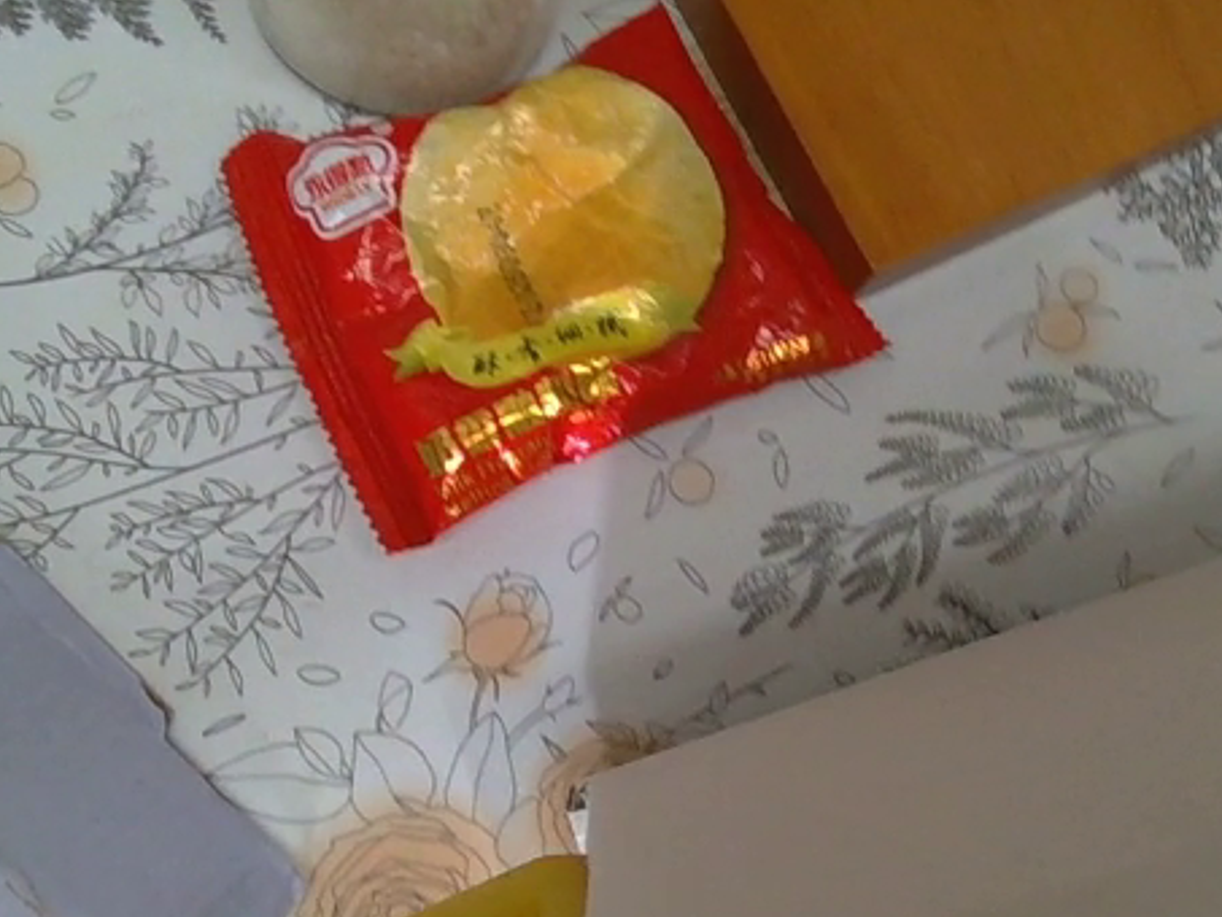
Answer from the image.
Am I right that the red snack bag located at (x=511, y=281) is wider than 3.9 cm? yep
